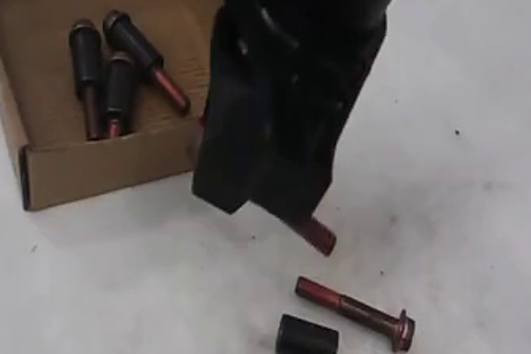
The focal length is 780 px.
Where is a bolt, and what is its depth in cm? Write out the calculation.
Pixel: (399, 329)
Edge pixels: (312, 280), (412, 338)
Span in the image = sqrt((412 - 312)**2 + (338 - 280)**2) = 116 px
Actual span ~ 5.6 cm
Distance = focal length * actual span / span in the image = 780 * 5.6 / 116 = 37.7 cm
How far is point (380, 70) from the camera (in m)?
0.49
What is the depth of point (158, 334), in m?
0.35
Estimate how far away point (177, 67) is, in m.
0.45
